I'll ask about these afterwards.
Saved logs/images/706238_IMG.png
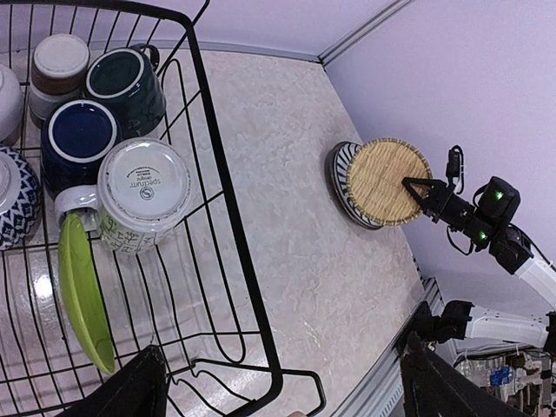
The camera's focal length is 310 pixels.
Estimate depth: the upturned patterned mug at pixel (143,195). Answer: 23.4 centimetres
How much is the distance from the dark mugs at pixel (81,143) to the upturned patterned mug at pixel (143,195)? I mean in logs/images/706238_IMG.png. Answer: 8.7 centimetres
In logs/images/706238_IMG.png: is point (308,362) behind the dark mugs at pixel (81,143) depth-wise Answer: yes
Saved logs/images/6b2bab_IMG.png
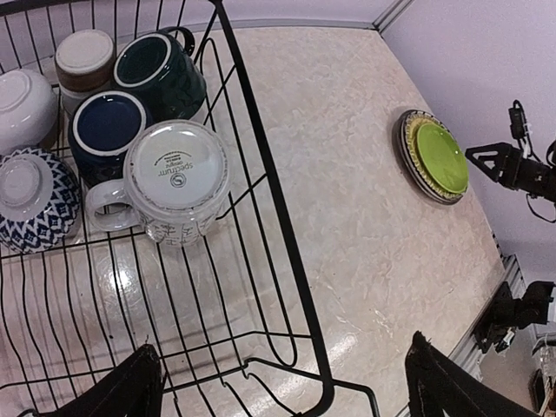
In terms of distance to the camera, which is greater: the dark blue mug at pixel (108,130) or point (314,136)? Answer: point (314,136)
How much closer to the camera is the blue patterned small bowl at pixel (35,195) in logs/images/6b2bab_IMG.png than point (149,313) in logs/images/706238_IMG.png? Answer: 11.0 centimetres
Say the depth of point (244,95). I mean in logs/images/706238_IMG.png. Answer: 55.6 centimetres
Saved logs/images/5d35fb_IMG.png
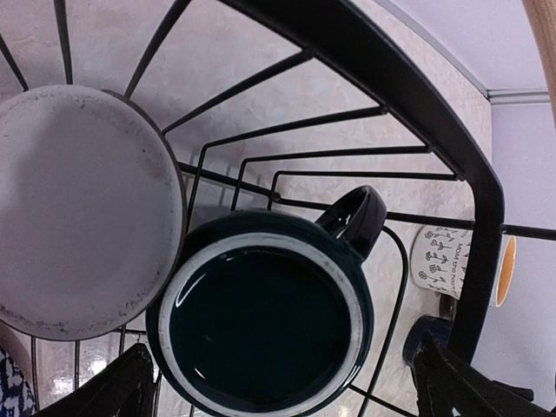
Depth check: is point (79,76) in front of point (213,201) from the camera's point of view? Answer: yes
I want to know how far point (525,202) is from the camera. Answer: 54.5 centimetres
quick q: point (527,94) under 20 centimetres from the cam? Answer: no
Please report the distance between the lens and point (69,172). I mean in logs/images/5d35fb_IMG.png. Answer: 6.2 centimetres
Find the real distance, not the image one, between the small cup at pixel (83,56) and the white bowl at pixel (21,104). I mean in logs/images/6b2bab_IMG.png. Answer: 8.7 centimetres
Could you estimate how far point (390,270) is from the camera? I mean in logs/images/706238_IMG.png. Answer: 67.8 centimetres
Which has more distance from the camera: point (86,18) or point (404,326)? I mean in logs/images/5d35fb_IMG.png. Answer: point (404,326)
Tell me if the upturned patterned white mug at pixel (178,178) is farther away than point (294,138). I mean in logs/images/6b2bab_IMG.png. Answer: no
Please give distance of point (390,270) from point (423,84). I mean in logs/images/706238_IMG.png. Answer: 47.9 centimetres
